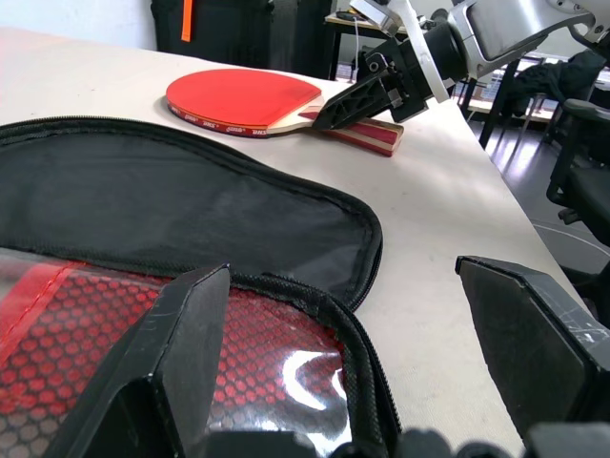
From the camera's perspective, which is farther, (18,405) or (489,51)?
(489,51)

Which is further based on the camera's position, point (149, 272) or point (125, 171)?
point (125, 171)

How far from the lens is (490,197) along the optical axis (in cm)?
30.3

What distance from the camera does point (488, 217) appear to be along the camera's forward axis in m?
0.279

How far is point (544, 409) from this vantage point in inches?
2.68

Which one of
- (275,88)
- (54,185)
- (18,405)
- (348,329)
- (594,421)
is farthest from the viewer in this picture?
(275,88)

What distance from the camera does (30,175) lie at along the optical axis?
236mm

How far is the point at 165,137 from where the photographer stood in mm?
302

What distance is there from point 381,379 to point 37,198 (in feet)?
0.702

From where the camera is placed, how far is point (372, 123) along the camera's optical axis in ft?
1.140

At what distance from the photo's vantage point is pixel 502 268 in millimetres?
84

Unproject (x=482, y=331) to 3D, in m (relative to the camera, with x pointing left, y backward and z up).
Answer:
(-0.043, -0.092, -0.024)

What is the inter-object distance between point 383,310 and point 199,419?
122 mm

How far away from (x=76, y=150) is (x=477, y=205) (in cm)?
30.0

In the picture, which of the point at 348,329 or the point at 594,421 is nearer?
the point at 594,421

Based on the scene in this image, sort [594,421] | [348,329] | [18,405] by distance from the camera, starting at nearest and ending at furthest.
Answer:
[594,421] → [18,405] → [348,329]

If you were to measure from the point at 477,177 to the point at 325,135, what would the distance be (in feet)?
0.468

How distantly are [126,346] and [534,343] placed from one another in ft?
0.243

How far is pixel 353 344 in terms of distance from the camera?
0.147 meters

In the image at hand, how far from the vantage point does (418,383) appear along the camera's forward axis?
0.486ft

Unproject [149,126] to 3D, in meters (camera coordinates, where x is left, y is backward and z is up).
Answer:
(0.128, -0.306, 0.087)

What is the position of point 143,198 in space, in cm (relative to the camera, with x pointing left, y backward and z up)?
(10.1, -23.4, 2.1)

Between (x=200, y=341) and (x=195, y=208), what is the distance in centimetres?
16.9
